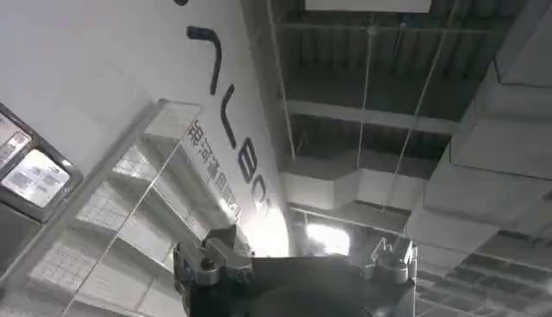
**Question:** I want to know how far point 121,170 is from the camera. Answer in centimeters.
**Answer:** 181.6 cm.

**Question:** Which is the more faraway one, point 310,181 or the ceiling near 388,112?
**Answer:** Point 310,181.

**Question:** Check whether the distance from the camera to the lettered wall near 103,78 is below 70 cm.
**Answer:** Nope.

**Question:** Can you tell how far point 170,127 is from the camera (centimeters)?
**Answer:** 201.0 cm.

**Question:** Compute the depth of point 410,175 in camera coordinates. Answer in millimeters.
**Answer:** 5277 mm.

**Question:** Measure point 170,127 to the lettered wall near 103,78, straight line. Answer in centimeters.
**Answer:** 49.4 cm.

